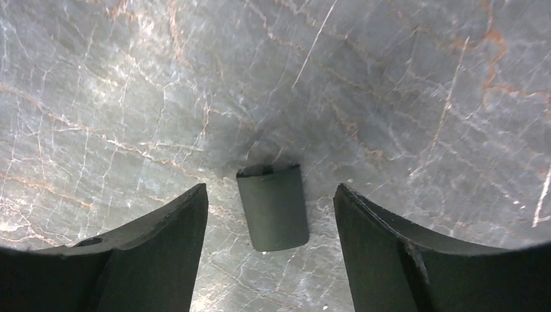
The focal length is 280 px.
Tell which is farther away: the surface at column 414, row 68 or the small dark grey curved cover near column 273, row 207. the small dark grey curved cover near column 273, row 207
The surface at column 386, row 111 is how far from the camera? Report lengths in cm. 15.7 centimetres
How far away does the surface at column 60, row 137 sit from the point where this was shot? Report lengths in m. 0.155 metres
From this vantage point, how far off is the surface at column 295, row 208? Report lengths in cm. 17.5 centimetres
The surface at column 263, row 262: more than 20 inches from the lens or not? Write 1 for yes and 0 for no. 0
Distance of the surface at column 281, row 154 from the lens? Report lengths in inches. 6.5 inches
